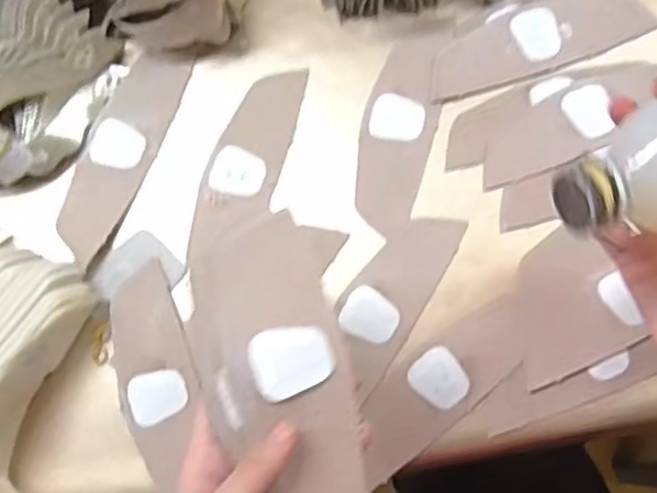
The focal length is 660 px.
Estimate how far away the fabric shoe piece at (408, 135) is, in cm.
49.1
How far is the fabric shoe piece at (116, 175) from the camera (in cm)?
48.6
